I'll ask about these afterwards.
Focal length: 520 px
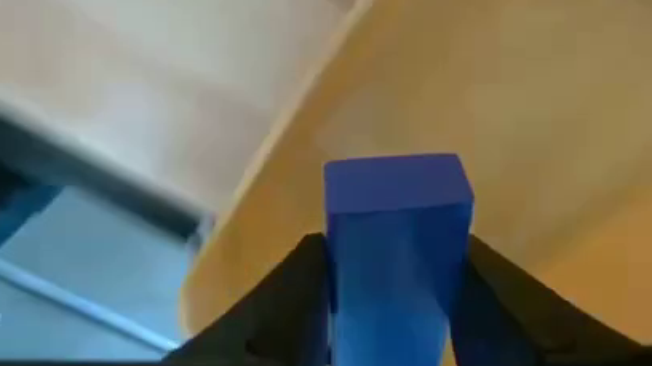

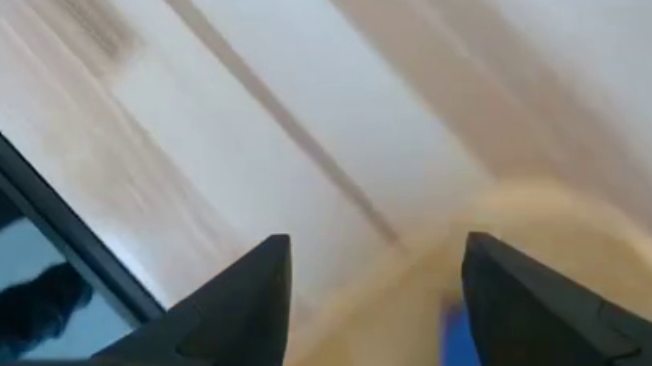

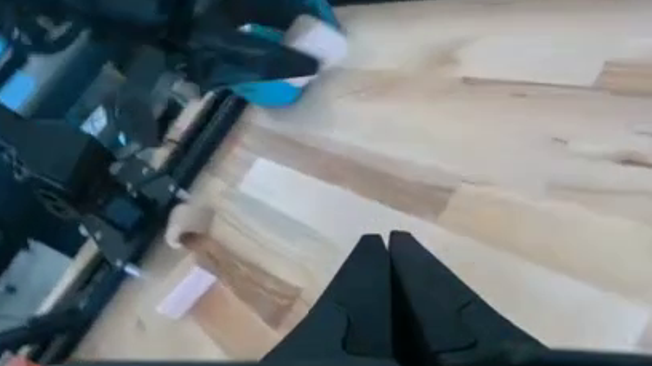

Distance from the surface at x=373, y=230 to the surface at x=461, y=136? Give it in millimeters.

104 millimeters

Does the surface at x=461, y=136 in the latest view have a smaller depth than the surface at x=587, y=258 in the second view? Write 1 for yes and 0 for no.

0

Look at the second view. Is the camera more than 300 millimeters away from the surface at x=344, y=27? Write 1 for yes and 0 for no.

0

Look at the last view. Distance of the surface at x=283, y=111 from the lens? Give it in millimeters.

634 millimeters

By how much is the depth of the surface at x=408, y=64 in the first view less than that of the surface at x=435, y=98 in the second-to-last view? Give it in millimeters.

25 millimeters

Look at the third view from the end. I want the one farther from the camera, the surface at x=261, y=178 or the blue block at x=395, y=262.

The surface at x=261, y=178

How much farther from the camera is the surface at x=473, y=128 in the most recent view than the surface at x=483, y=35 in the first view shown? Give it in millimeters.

265 millimeters

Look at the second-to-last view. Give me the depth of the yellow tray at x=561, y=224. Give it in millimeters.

177 millimeters

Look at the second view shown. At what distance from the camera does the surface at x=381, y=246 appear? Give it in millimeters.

200 millimeters

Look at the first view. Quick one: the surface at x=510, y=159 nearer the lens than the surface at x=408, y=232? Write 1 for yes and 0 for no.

0

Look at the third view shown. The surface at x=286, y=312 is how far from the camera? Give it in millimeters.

438 millimeters

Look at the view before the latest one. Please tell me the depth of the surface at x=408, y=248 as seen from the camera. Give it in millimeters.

197 millimeters

